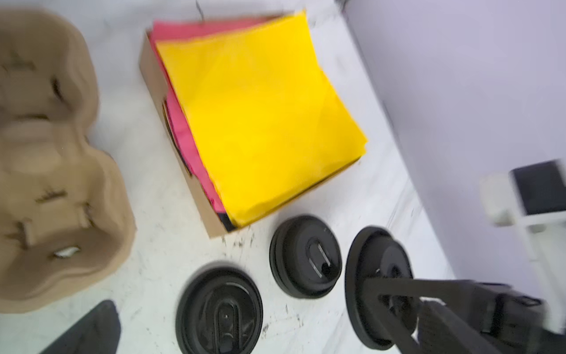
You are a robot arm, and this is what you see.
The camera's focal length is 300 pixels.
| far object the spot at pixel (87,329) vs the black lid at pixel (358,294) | The black lid at pixel (358,294). |
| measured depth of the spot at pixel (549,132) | 42 cm. |
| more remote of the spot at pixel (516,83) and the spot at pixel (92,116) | The spot at pixel (516,83). |
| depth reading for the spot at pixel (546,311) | 18 cm. |
